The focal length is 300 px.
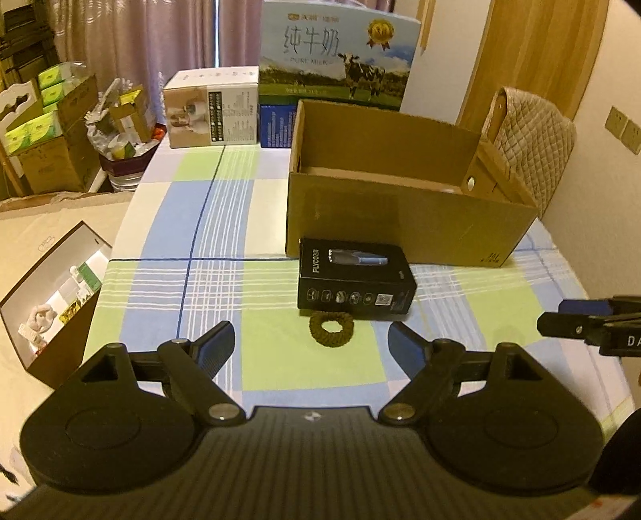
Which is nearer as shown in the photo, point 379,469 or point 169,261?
point 379,469

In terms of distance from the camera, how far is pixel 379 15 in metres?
0.37

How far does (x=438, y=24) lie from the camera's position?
2.395 feet

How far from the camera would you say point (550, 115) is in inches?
25.27

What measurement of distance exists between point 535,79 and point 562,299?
0.69 metres

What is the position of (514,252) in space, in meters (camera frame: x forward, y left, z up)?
(0.442, -0.355, 0.003)

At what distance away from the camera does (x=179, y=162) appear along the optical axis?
50.7 cm

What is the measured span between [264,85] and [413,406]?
0.53 m

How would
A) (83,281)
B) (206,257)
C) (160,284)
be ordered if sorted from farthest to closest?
(83,281) > (206,257) > (160,284)

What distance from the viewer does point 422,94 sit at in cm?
93.2

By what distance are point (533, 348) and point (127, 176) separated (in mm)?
1260

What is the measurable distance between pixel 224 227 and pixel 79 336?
41.6 centimetres

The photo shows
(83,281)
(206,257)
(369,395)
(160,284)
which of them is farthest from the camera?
(83,281)

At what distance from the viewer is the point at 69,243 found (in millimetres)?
576

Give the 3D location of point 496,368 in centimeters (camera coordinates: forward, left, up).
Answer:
(7.2, -5.4, -3.4)

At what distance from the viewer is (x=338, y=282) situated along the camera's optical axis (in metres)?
0.30

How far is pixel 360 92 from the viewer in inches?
19.19

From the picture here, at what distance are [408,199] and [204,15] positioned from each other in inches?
55.82

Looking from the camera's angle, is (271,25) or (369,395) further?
(271,25)

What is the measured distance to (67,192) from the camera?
0.83m

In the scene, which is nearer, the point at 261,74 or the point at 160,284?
the point at 160,284

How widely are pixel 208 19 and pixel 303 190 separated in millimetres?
1353

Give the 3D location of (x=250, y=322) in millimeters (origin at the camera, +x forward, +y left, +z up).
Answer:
(321, 69, -75)
